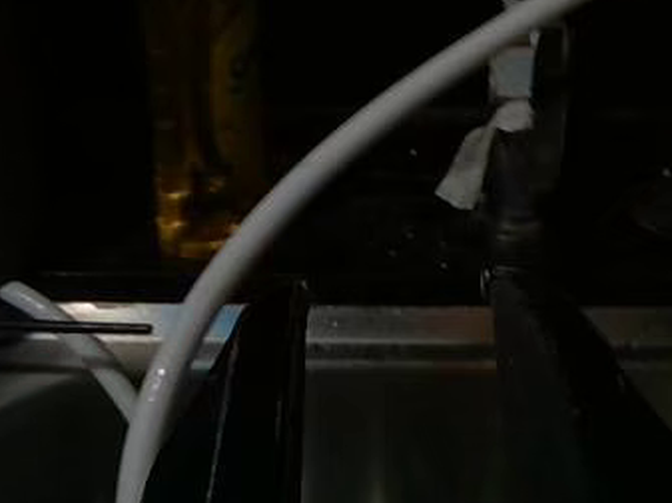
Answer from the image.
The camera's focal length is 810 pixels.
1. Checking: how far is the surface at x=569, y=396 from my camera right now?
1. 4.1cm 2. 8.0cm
2
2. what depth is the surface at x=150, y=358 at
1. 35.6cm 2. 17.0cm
1
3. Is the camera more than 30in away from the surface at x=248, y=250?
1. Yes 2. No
2
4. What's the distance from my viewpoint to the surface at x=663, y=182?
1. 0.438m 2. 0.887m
1
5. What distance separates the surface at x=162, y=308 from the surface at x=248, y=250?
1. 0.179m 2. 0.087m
2
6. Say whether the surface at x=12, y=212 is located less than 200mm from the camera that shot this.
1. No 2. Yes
1
